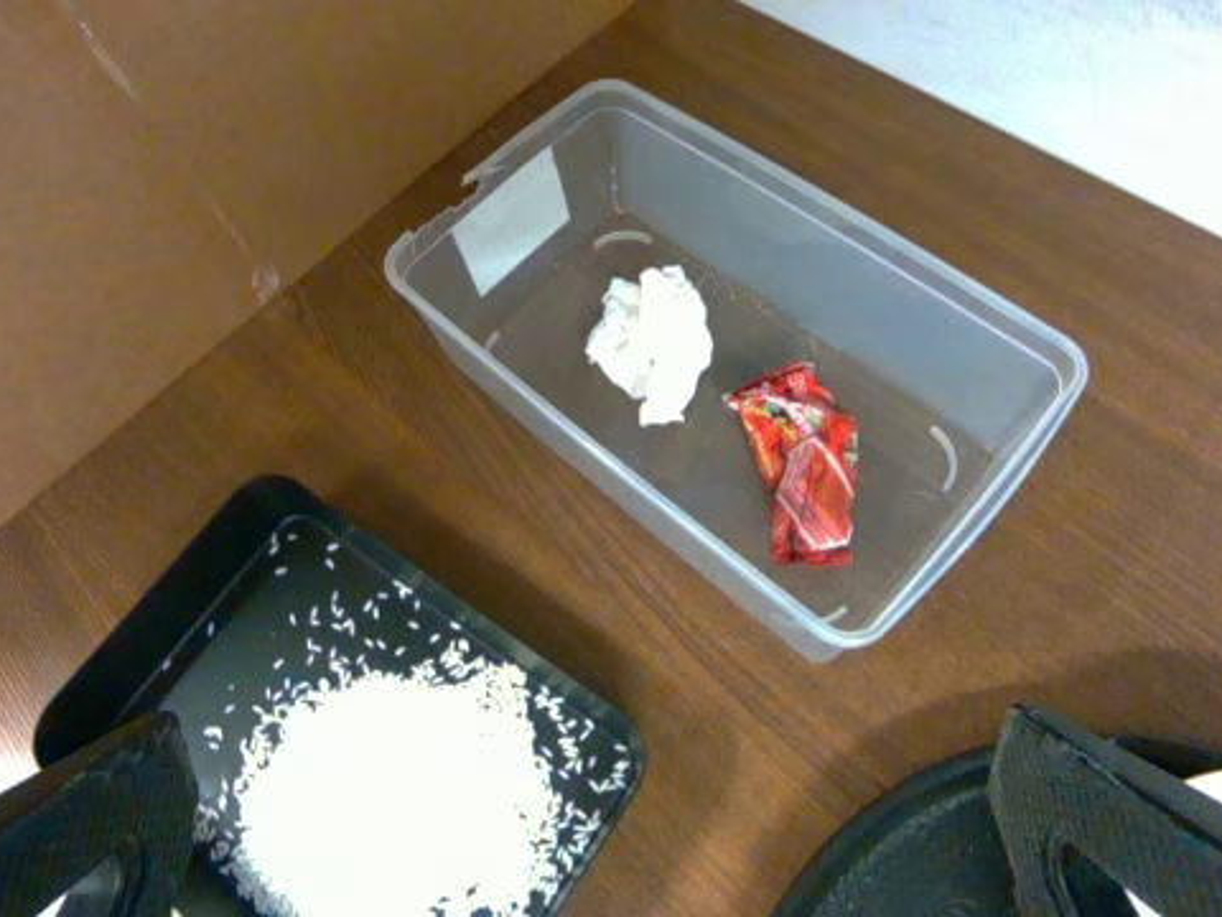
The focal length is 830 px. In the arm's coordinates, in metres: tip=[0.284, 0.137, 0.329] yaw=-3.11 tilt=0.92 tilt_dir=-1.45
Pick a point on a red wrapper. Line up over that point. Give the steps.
Red wrapper: at (800, 459)
Going straight down, the gripper lands at: (672, 843)
Error right in the image ≈ 0.072 m
Error up in the image ≈ 0.184 m
Image right, in the arm's axes = (cos(yaw), sin(yaw)) = (cos(-3.11), sin(-3.11)) = (-1.000, -0.032)
Image up, in the arm's axes = (-sin(yaw), cos(yaw)) = (0.032, -1.000)
Move = error right × image right + error up × image up = 0.072 × (-1.000, -0.032) + 0.184 × (0.032, -1.000) = (-0.066, -0.186) m
Goal = tip + move = (0.284, 0.137) + (-0.066, -0.186) = (0.218, -0.049) m
Length of the move = √((-0.066)² + (-0.186)²) = 0.197 m
Lined up already (within 0.02 m)? 0.197 ≥ 0.02, so no
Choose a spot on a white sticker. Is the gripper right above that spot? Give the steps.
White sticker: at (510, 215)
Going straight down, the gripper lands at: (672, 843)
Error right in the image ≈ -0.088 m
Error up in the image ≈ 0.343 m
Image right, in the arm's axes = (cos(yaw), sin(yaw)) = (cos(-3.11), sin(-3.11)) = (-1.000, -0.032)
Image up, in the arm's axes = (-sin(yaw), cos(yaw)) = (0.032, -1.000)
Move = error right × image right + error up × image up = -0.088 × (-1.000, -0.032) + 0.343 × (0.032, -1.000) = (0.099, -0.340) m
Goal = tip + move = (0.284, 0.137) + (0.099, -0.340) = (0.383, -0.203) m
Length of the move = √(0.099² + (-0.340)²) = 0.354 m
Lined up (within 0.02 m)? 0.354 ≥ 0.02, so no
